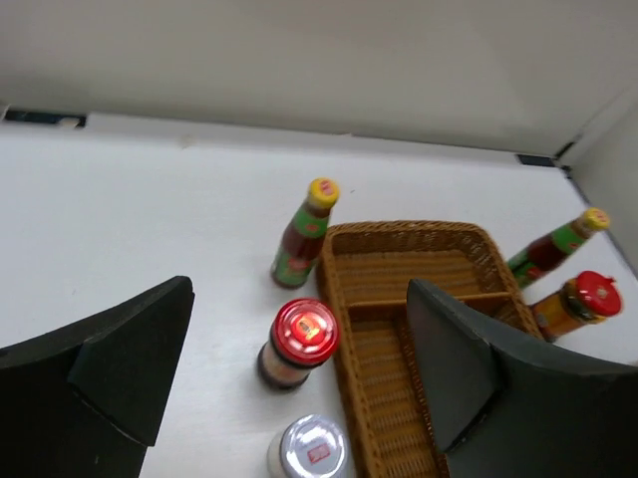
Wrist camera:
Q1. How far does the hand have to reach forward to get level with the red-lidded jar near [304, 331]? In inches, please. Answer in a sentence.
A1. Moving straight along its axis, the tool tip reaches the level of the red-lidded jar near [304, 331] after 3.6 in.

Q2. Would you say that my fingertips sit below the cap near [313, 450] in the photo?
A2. No.

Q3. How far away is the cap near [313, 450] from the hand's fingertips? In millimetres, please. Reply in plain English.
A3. Straight-line range from the fingertips to the cap near [313, 450]: 271 mm.

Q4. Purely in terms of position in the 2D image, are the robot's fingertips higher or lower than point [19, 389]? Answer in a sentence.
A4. The robot's fingertips are higher in the 2D image.

